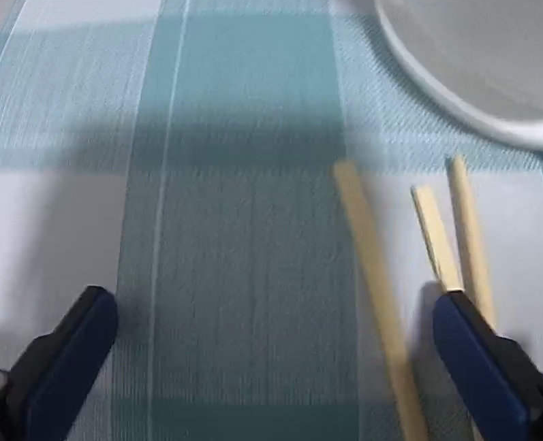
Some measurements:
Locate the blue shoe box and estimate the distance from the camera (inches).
Blue shoe box not visible

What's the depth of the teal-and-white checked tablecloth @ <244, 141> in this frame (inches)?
5.3 inches

